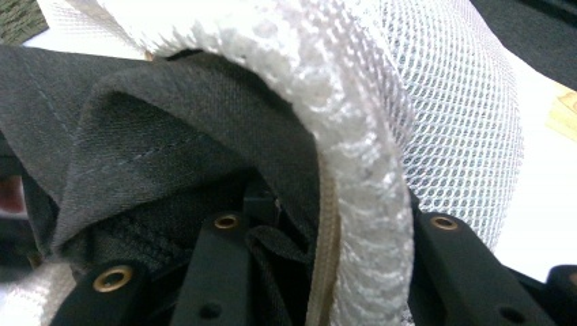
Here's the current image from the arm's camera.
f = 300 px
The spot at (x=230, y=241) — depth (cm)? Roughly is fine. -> It's roughly 7 centimetres from the lens.
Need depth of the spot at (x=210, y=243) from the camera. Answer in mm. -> Maybe 67 millimetres.
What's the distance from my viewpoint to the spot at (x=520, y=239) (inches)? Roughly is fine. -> 9 inches, roughly.
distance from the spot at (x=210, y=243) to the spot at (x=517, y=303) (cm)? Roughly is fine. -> It's about 6 centimetres.
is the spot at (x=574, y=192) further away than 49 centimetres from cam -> nope
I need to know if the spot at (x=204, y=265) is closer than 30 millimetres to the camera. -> nope
